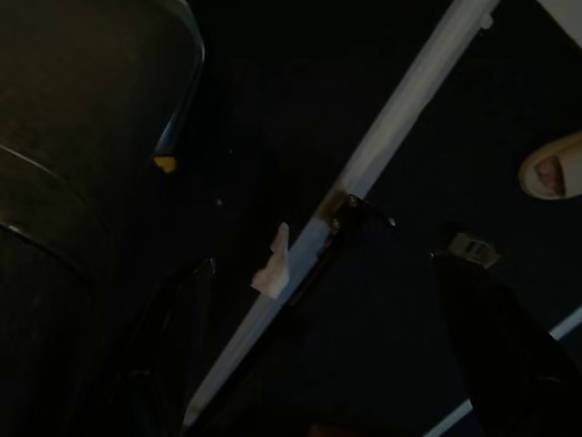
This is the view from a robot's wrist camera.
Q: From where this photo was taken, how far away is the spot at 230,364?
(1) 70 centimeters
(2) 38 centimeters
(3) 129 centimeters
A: 1
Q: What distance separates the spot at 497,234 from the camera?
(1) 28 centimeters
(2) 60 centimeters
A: 2
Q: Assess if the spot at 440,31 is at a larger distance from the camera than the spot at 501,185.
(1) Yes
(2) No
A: 2
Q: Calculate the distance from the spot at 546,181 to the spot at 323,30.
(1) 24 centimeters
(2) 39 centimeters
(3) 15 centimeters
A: 2
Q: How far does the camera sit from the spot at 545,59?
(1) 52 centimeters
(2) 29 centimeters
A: 1
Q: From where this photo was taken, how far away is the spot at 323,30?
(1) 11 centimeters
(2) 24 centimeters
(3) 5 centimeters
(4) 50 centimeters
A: 4
